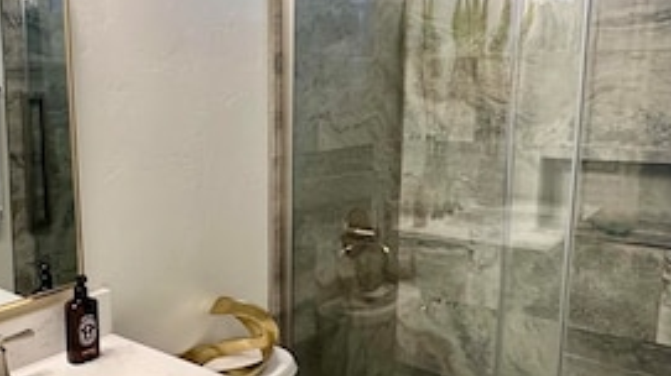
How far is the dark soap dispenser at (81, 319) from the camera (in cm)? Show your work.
Endpoints: (80, 274), (83, 364)
Real size: about 16.7 cm
Size in pixels = sqrt((83 - 80)^2 + (364 - 274)^2) = 90 px
Focal length: about 650 px
Depth = focal length * real size / size in pixels = 650 * 16.7 / 90 = 120.6 cm
